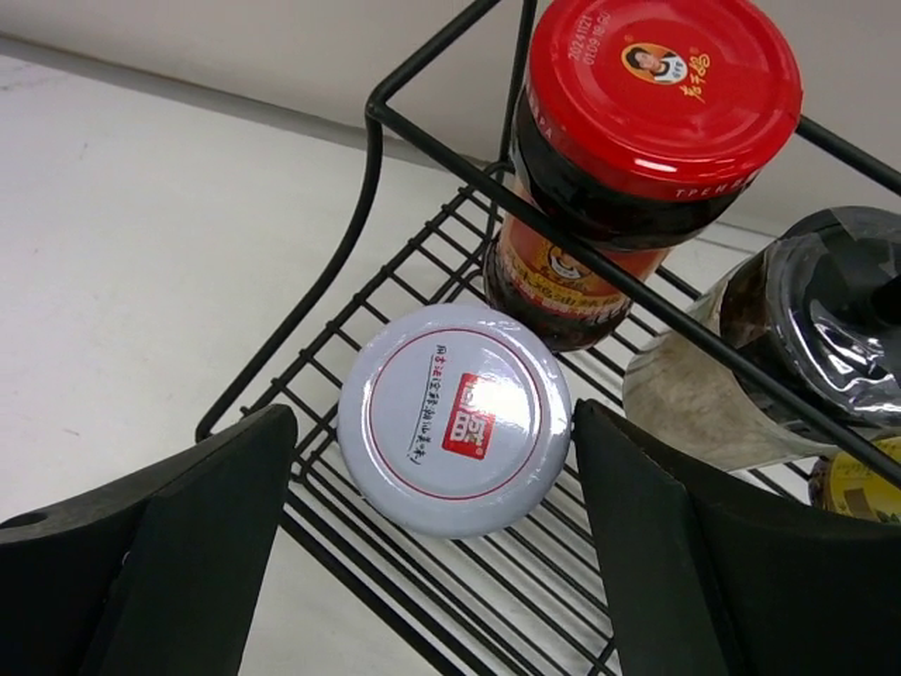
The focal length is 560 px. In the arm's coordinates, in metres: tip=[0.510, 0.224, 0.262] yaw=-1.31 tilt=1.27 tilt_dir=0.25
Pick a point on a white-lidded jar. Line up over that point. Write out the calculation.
White-lidded jar: at (455, 409)
Spot straight below the gripper: (433, 413)
Offset right in the picture ≈ 0.005 m
Offset up in the picture ≈ 0.000 m
Picture right, in the arm's axes = (cos(yaw), sin(yaw)) = (cos(-1.31), sin(-1.31)) = (0.258, -0.966)
Picture up, in the arm's axes = (-sin(yaw), cos(yaw)) = (0.966, 0.258)
Move = offset right * picture right + offset up * picture up = 0.005 * (0.258, -0.966) + 0.000 * (0.966, 0.258) = (0.001, -0.005) m
New position = tip + move = (0.510, 0.224) + (0.001, -0.005) = (0.511, 0.219) m
Length of the move = sqrt(0.001^2 + (-0.005)^2) = 0.005 m
Lined up before moving (within 0.02 m)? 0.005 < 0.02, so yes
